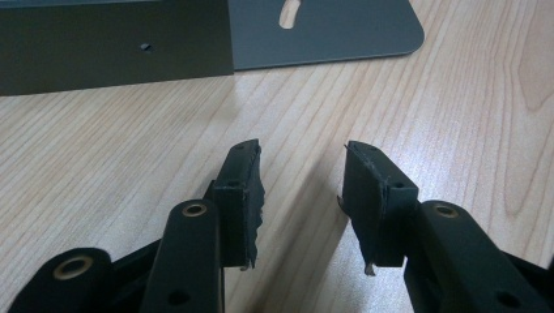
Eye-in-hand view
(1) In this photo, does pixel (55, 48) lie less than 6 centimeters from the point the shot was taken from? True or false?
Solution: False.
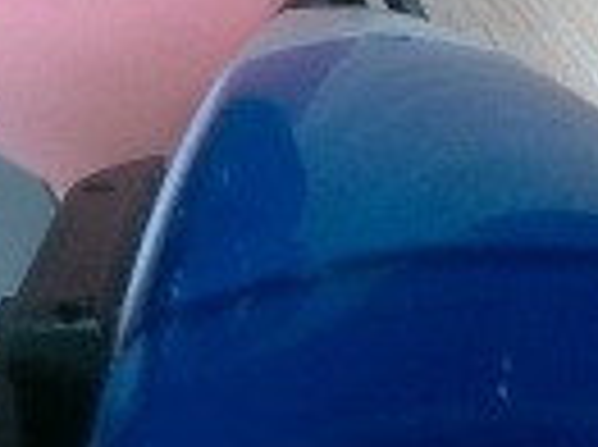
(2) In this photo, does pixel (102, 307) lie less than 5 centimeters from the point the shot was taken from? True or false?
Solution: False.
